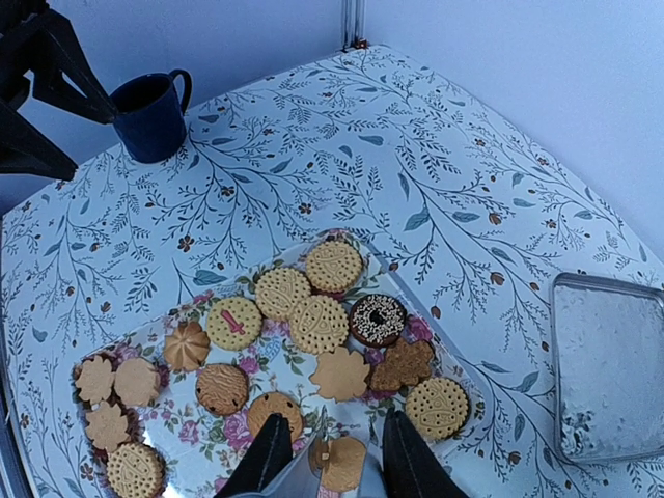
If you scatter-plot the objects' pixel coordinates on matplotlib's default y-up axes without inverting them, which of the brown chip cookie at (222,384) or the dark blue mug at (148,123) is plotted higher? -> the brown chip cookie
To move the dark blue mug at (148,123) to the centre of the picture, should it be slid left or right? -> right
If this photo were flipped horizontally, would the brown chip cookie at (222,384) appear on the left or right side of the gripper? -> right
